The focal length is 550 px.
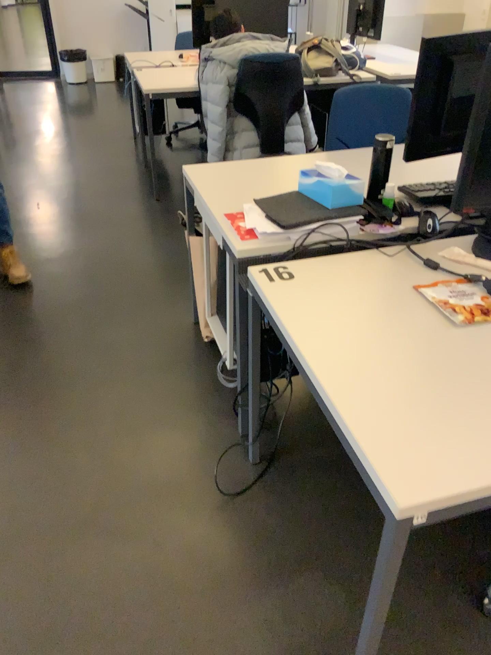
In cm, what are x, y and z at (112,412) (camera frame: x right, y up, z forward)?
(-50, -34, 206)

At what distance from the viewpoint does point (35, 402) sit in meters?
2.10

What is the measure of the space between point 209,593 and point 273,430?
0.62m

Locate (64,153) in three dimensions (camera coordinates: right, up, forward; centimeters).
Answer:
(-158, 146, 478)

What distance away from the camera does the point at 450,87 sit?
62.4 inches

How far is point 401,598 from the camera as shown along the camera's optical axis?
1.43m

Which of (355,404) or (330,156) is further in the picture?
(330,156)

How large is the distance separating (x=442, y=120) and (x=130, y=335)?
1.54 m

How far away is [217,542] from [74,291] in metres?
1.67

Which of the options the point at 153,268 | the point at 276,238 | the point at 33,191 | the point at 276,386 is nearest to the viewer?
the point at 276,238

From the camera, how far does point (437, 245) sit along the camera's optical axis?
156cm

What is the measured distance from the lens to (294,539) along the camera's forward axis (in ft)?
5.22

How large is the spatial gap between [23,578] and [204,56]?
2921 mm

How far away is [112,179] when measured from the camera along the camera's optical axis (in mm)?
4250

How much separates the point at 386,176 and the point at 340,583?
1230mm

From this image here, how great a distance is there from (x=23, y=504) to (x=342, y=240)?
4.13ft

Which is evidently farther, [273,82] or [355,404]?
[273,82]

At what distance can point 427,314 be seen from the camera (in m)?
1.25

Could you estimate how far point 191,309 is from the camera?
2637 millimetres

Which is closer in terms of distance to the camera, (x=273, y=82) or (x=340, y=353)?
(x=340, y=353)

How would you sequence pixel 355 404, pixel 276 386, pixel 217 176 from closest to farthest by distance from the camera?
pixel 355 404, pixel 276 386, pixel 217 176

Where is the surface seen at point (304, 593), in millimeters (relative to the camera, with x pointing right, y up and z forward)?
(159, -727, 1456)

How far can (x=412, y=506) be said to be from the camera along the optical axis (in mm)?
822
